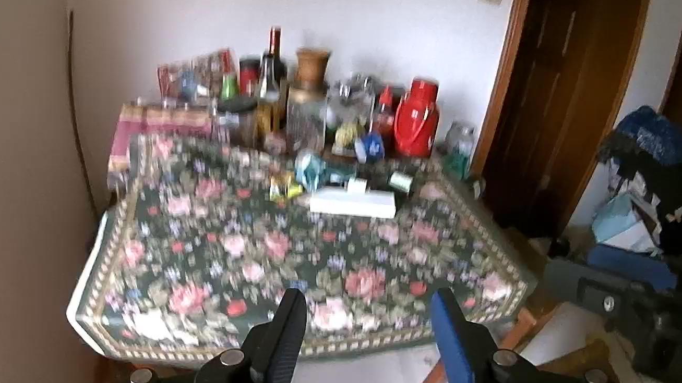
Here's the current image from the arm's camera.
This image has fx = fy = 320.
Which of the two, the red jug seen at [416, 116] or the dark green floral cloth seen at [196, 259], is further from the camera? the red jug
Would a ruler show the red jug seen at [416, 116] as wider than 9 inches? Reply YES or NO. NO
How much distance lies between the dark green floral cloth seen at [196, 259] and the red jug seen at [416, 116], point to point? approximately 554 millimeters
